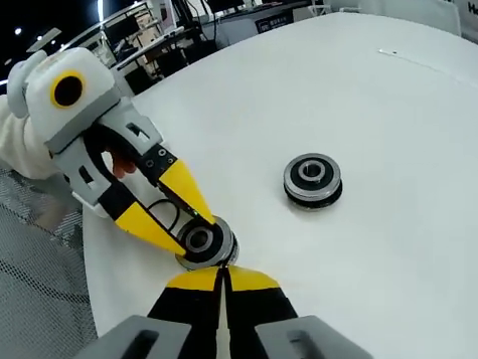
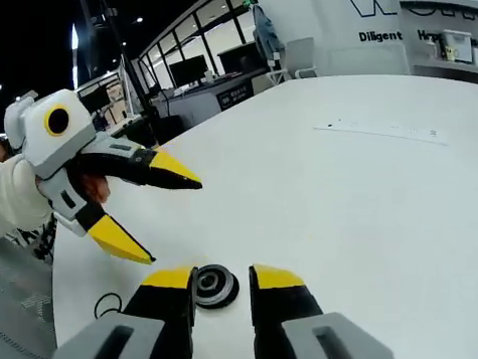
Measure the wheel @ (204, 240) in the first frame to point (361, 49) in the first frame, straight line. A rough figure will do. Straight-line distance, the wheel @ (204, 240) in the first frame to point (361, 49) in the first frame: 44 centimeters.
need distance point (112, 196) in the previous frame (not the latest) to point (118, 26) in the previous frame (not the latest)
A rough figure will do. Straight-line distance, point (112, 196) in the previous frame (not the latest) to point (118, 26) in the previous frame (not the latest): 390 centimeters.
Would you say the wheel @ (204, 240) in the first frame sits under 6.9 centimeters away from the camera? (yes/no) no
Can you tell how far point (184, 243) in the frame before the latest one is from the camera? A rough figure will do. The z-distance from the camera to point (184, 243) in the frame before the latest one is 13 centimeters.
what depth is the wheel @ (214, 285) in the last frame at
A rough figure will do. The distance from the camera to the wheel @ (214, 285) in the last frame comes out to 16 centimeters.
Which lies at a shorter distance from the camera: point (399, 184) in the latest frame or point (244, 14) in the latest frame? In the depth comparison of point (399, 184) in the latest frame and point (244, 14) in the latest frame, the closer one is point (399, 184) in the latest frame.
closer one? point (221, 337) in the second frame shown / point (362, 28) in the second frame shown Between point (221, 337) in the second frame shown and point (362, 28) in the second frame shown, the one that comes first in depth is point (221, 337) in the second frame shown.
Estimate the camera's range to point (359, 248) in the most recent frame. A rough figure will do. Point (359, 248) in the most recent frame appears at a camera distance of 17 centimeters.
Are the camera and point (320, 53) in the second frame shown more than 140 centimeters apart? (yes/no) yes
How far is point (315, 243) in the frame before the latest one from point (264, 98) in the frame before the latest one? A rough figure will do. Straight-line distance, point (315, 243) in the frame before the latest one to point (264, 98) in the frame before the latest one: 21 centimeters.
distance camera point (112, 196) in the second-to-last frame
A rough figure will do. The estimated depth of point (112, 196) in the second-to-last frame from the camera is 12 centimeters.
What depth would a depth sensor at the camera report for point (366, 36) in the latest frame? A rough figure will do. The depth at point (366, 36) in the latest frame is 159 centimeters.
